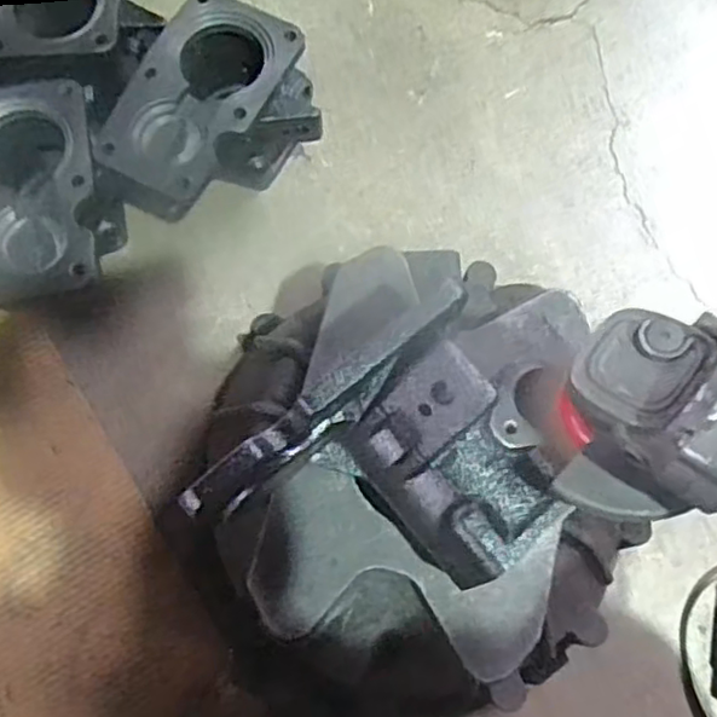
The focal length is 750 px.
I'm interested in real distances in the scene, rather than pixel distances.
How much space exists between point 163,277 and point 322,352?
26.8 centimetres

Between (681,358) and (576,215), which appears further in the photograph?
(576,215)

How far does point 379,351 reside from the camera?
0.39m

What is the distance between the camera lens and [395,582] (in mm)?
478

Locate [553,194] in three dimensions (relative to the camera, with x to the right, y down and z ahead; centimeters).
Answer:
(19.2, -16.2, 74.5)

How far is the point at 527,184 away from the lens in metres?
0.75

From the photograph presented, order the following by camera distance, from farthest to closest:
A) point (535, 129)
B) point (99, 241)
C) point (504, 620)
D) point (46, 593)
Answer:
point (535, 129), point (99, 241), point (46, 593), point (504, 620)

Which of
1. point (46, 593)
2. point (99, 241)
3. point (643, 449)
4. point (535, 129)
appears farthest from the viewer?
point (535, 129)

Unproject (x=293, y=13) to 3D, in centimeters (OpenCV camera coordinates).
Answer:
(-6.9, -36.2, 79.5)

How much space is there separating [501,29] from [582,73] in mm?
97

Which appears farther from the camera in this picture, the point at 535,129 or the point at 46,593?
the point at 535,129

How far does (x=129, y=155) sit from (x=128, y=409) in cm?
21.9

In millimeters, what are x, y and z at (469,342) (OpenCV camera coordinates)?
(74, -10, 500)

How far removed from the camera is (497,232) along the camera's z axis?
2.388 ft

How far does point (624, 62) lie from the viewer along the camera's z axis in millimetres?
789

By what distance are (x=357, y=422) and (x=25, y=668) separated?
39.7 cm

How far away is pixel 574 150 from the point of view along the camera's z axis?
0.76m

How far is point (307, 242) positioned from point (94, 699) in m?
0.43

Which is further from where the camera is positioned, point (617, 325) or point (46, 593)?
point (46, 593)

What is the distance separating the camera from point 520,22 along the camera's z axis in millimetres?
801

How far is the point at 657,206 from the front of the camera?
0.74 metres

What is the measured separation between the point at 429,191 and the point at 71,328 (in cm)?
36.2

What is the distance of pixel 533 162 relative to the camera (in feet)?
2.48
